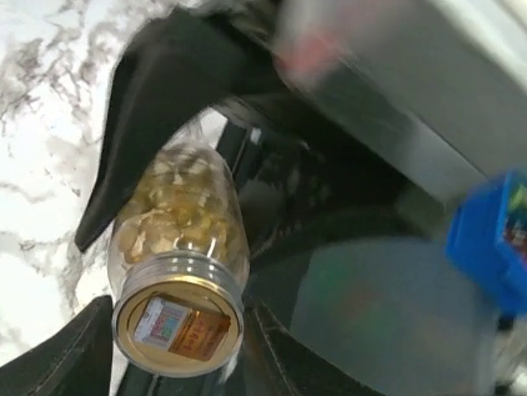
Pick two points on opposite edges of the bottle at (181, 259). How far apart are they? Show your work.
Physical size ~ 5.1 cm
Edges: (109, 259), (249, 259)
Size in the image = 249 - 109 = 140 px
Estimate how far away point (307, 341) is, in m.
0.546
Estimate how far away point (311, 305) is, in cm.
56.2
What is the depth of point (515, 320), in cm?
75.3
